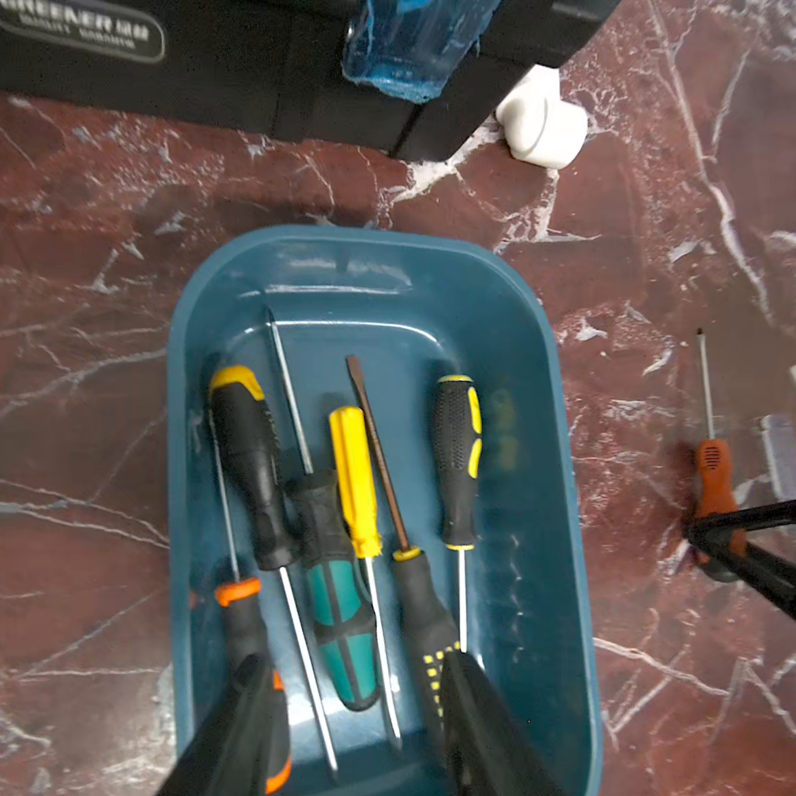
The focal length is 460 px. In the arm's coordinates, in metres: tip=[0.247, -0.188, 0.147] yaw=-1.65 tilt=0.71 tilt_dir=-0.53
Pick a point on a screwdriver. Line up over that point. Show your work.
Screwdriver: pixel (240, 413)
Where the gripper would land: (263, 574)
Offset right in the image ≈ -0.013 m
Offset up in the image ≈ 0.065 m
Image right, in the arm's axes = (cos(yaw), sin(yaw)) = (cos(-1.65), sin(-1.65)) = (-0.079, -0.997)
Image up, in the arm's axes = (-sin(yaw), cos(yaw)) = (0.997, -0.079)
Move = offset right * image right + offset up * image up = -0.013 * (-0.079, -0.997) + 0.065 * (0.997, -0.079) = (0.066, 0.008) m
Goal = tip + move = (0.247, -0.188) + (0.066, 0.008) = (0.313, -0.180) m
Length of the move = sqrt(0.066^2 + 0.008^2) = 0.066 m
Lined up before moving (within 0.02 m)? 0.066 >= 0.02, so no
